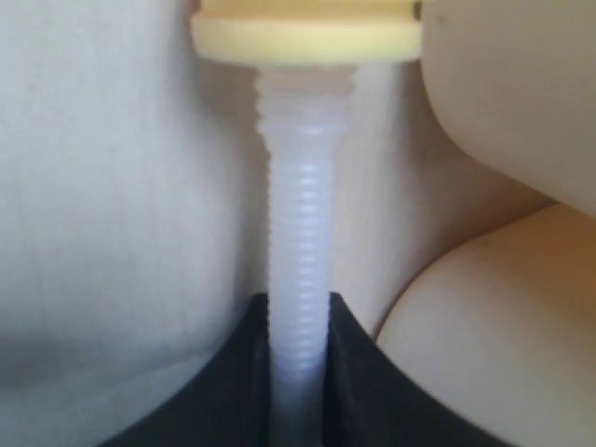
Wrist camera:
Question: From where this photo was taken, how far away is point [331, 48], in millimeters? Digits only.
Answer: 65

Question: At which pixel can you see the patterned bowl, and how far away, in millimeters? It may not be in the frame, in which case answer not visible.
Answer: not visible

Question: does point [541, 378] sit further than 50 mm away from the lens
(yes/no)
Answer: Yes

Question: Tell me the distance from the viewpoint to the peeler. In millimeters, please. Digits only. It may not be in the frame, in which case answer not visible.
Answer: not visible

